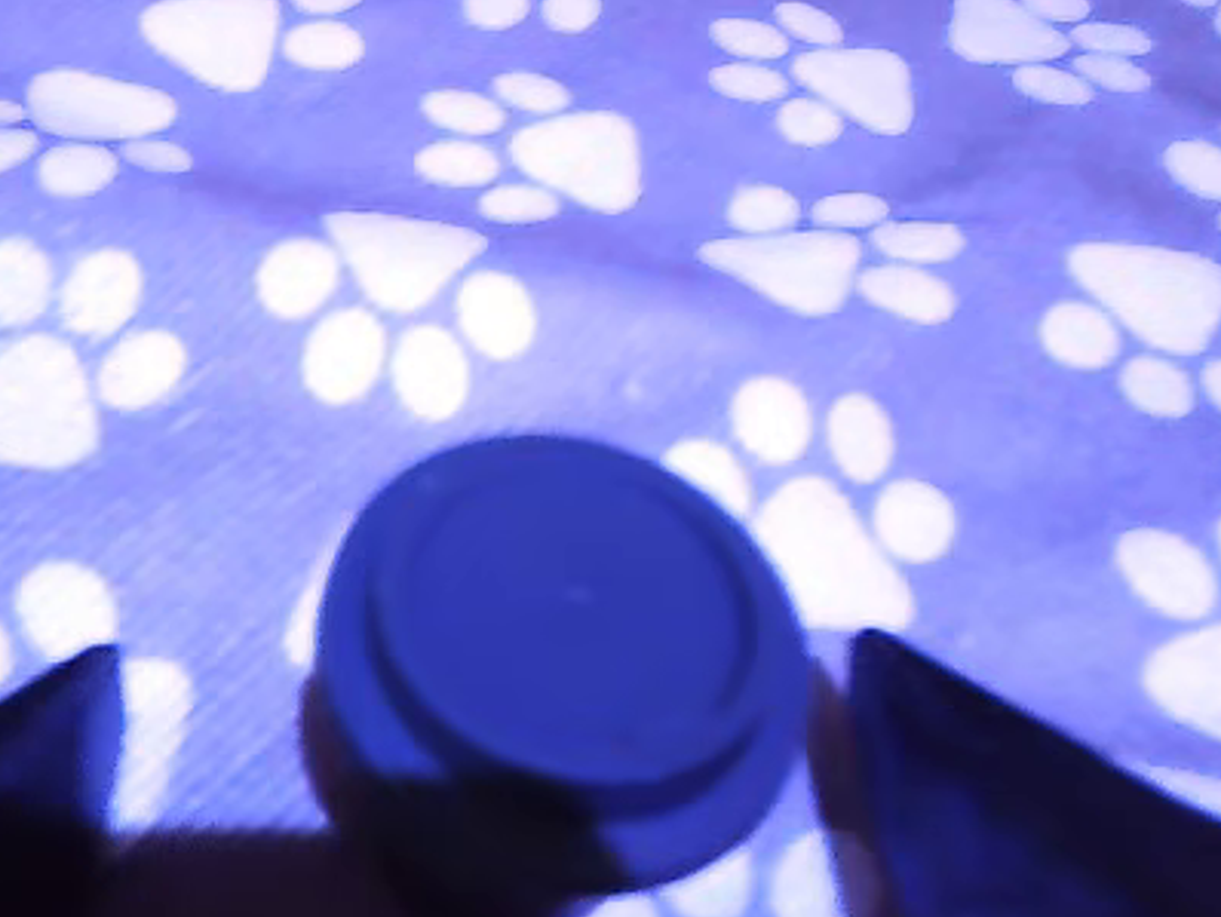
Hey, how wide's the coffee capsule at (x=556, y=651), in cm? 3.5
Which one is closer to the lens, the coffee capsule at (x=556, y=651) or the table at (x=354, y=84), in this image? coffee capsule
